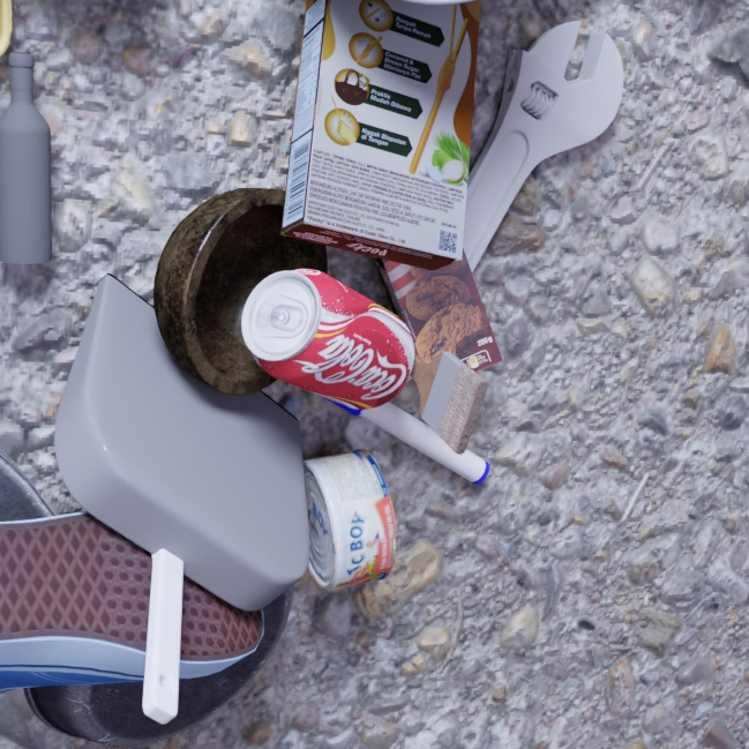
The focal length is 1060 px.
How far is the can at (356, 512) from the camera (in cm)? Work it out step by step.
Edge pixels: (350, 452), (355, 586)
True size ≈ 8.7 cm
Apparent size = sqrt((355 - 350)^2 + (586 - 452)^2) = 134 px
Depth = focal length * true size / apparent size = 1060 * 8.7 / 134 = 68.8 cm
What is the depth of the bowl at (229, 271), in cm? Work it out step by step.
Edge pixels: (281, 189), (195, 377)
True size ≈ 12.2 cm
Apparent size = sqrt((281 - 195)^2 + (377 - 189)^2) = 207 px
Depth = focal length * true size / apparent size = 1060 * 12.2 / 207 = 62.5 cm
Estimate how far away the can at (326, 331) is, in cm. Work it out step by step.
Edge pixels: (249, 293), (405, 385)
True size ≈ 10.4 cm
Apparent size = sqrt((405 - 249)^2 + (385 - 293)^2) = 181 px
Depth = focal length * true size / apparent size = 1060 * 10.4 / 181 = 60.9 cm
